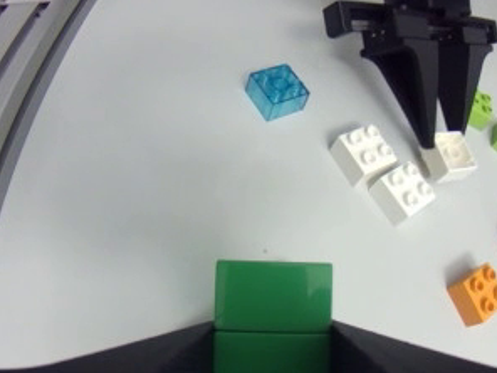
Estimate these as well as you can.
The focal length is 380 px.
**5 cm of clearance, enough for the translucent blue brick at (x=279, y=94)? (yes/no)**
yes

